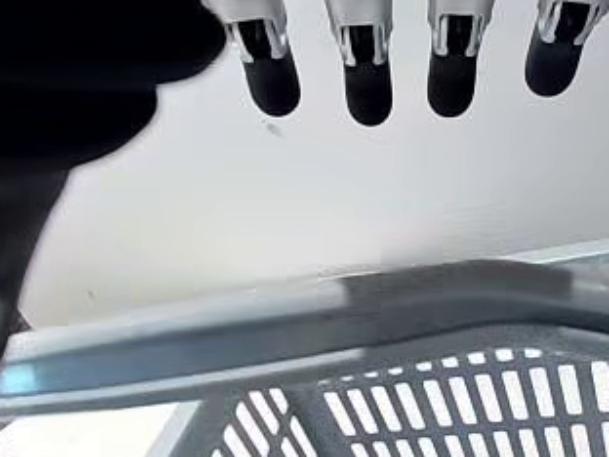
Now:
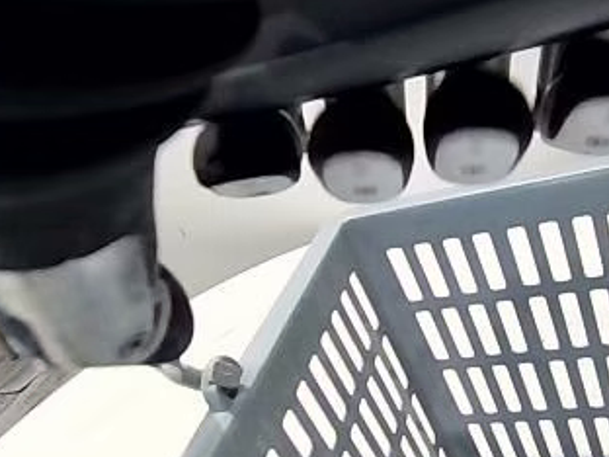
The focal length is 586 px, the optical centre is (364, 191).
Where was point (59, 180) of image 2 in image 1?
on the gripper
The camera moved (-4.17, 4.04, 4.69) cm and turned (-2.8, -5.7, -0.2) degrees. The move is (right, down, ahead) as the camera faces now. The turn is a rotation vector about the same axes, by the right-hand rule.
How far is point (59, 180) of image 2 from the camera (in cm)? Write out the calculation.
In image 1: it moves with the camera, so can't triangulate
Depth ~ 6.6 cm
